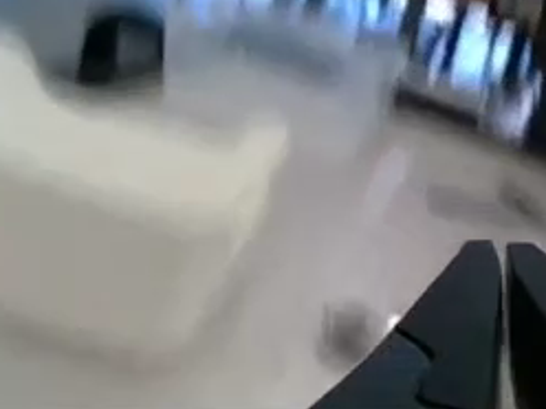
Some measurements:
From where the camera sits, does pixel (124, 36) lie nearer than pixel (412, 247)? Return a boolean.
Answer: False
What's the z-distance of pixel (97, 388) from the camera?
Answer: The camera sees pixel (97, 388) at a depth of 34.3 cm.
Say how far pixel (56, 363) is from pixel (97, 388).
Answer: distance from pixel (56, 363) to pixel (97, 388) is roughly 2.3 cm
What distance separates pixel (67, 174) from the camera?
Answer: Looking through the camera, pixel (67, 174) is about 46.4 cm away.
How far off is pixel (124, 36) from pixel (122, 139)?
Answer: The distance from pixel (122, 139) to pixel (124, 36) is 29.5 cm.
